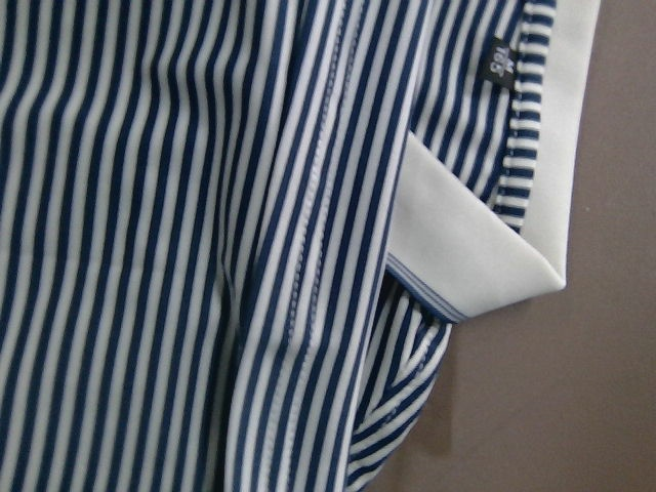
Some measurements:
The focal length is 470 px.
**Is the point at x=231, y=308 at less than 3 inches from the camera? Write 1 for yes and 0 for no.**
0

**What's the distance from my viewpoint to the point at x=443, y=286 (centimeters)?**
15.7 centimeters, roughly.

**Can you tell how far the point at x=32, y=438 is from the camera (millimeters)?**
Estimated at 138 millimeters.

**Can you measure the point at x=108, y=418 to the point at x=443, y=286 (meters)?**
Close to 0.112 meters.

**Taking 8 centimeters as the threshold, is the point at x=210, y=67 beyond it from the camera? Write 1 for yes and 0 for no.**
1

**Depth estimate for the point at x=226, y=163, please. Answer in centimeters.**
It's roughly 14.2 centimeters from the lens.

